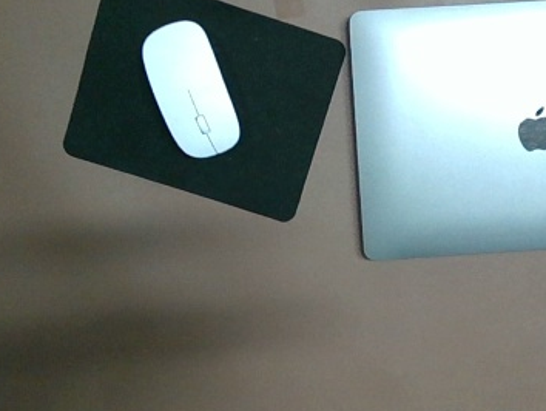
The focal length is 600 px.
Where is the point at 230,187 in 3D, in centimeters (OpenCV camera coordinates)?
(-3.5, -1.5, 52.9)

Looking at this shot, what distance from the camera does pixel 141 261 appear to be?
549 mm

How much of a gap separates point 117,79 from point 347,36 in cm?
19.7

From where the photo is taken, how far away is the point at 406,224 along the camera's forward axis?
51.1 centimetres

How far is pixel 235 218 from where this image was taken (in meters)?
0.532

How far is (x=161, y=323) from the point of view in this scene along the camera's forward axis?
0.556m

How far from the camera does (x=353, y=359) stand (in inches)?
21.30

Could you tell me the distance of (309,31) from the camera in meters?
0.500

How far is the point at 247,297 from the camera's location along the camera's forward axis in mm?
543

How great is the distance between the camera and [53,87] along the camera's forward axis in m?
0.532

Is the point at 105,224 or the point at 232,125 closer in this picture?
the point at 232,125

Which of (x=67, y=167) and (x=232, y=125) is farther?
(x=67, y=167)

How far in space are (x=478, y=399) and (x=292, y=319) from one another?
0.189 metres

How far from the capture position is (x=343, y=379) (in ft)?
1.789

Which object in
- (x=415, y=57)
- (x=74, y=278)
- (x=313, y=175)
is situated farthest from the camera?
(x=74, y=278)

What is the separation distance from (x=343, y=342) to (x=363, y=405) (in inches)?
2.55

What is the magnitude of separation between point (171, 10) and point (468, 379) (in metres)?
0.416

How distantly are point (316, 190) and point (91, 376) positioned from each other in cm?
26.8

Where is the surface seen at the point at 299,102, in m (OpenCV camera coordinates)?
(0.024, -0.087, 0.510)

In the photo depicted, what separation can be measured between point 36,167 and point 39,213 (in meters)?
0.041

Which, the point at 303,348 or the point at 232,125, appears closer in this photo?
the point at 232,125

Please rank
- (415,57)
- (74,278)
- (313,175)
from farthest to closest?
(74,278), (313,175), (415,57)

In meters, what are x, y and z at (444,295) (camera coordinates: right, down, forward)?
(0.154, 0.081, 0.522)
